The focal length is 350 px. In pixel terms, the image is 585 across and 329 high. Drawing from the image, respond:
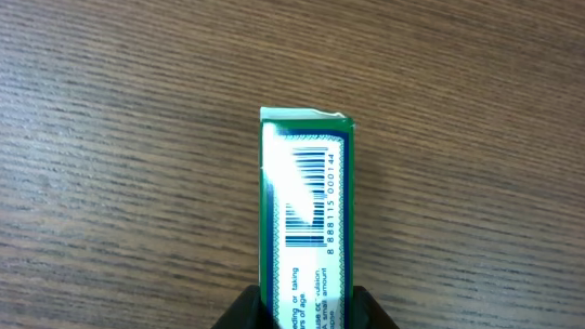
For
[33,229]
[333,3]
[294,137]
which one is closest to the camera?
[294,137]

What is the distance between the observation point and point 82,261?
4.32 inches

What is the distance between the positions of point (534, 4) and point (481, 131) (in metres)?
0.06

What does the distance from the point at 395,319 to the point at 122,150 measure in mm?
106

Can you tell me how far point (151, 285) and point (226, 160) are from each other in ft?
0.15

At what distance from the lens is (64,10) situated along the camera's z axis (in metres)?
0.12

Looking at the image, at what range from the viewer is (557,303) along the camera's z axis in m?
0.12

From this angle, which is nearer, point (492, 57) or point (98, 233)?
point (98, 233)

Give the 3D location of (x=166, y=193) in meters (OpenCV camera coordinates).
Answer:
(-0.041, 0.009, 0.115)

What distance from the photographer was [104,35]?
12.3 cm

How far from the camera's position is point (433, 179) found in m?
0.12

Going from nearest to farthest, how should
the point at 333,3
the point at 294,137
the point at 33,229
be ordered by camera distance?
the point at 294,137 < the point at 33,229 < the point at 333,3

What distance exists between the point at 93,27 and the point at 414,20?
11.6 centimetres

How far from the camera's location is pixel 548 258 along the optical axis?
124 millimetres

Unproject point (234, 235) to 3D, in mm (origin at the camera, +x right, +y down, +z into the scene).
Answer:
(-19, 23, 115)

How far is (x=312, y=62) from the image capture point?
12.8 centimetres

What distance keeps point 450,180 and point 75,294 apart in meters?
0.13

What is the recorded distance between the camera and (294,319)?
79mm

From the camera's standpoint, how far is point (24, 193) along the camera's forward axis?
11.2cm

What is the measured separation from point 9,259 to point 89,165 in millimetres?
36

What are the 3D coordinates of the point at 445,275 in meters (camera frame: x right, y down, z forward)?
(0.054, 0.039, 0.119)

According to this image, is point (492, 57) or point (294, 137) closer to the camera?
point (294, 137)
